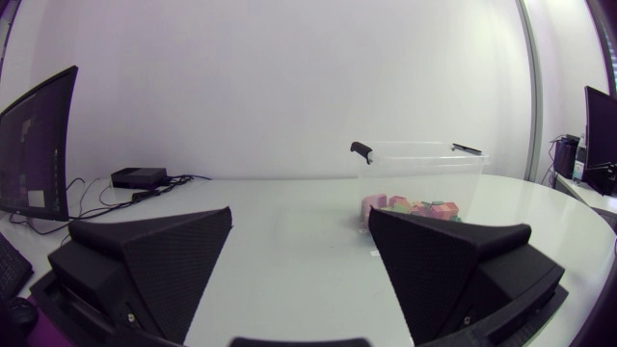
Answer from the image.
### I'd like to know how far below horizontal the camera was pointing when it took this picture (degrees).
16

